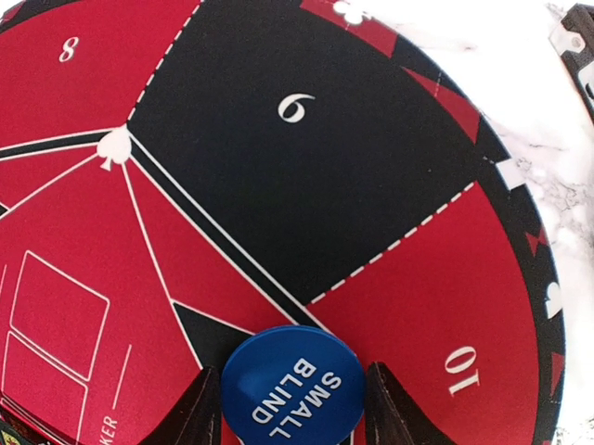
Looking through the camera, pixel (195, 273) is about 10.0 cm away.
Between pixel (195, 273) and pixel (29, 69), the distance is 13.3 cm.
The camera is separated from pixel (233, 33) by 11.2 cm.
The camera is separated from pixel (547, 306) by 10.2 cm.
